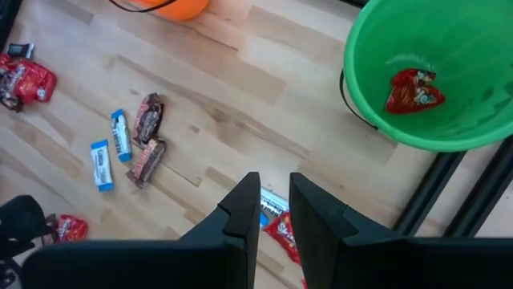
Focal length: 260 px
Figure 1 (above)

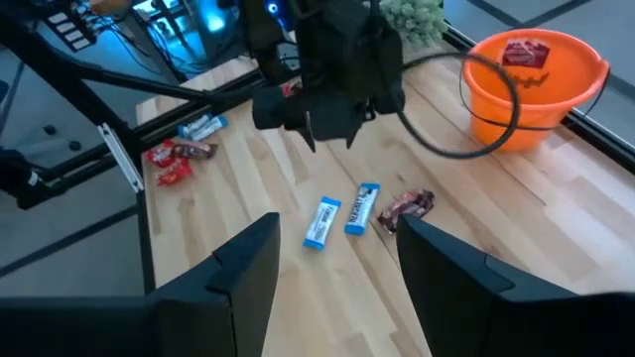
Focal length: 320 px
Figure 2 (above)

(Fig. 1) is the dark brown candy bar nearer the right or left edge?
left

